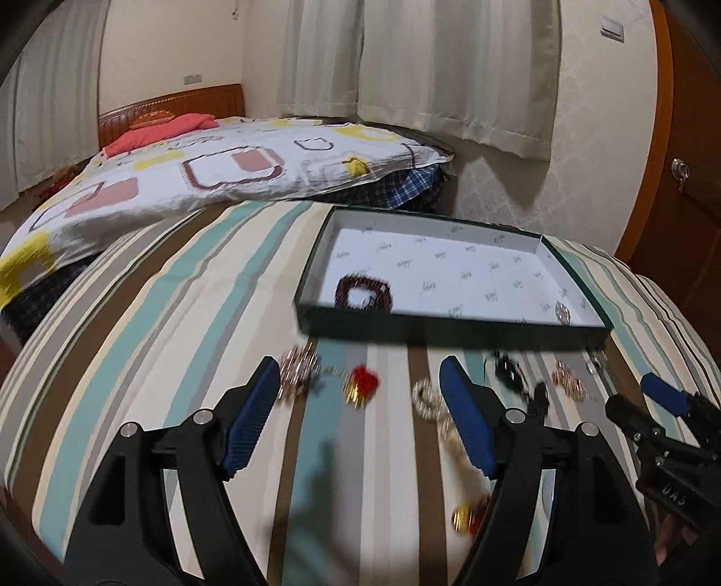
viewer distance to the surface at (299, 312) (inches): 8.4
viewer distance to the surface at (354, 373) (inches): 7.6
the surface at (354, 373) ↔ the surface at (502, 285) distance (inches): 8.8
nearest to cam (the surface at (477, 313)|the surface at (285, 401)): surface at (285, 401)
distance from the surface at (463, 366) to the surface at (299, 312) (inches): 5.5
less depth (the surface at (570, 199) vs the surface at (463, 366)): surface at (463, 366)
